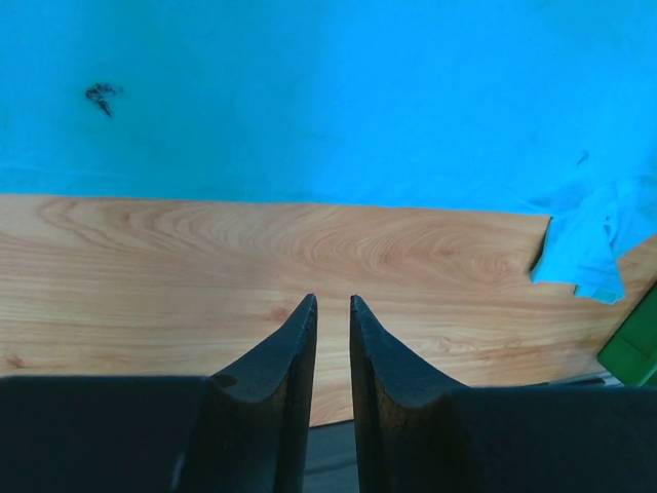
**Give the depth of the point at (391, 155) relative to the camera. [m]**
0.220 m

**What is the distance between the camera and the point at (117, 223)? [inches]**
6.8 in

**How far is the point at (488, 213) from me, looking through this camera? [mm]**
286 mm

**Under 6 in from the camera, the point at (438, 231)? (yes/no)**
no

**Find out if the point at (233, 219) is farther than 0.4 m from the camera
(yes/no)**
no

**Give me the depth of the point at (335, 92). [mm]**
186 mm

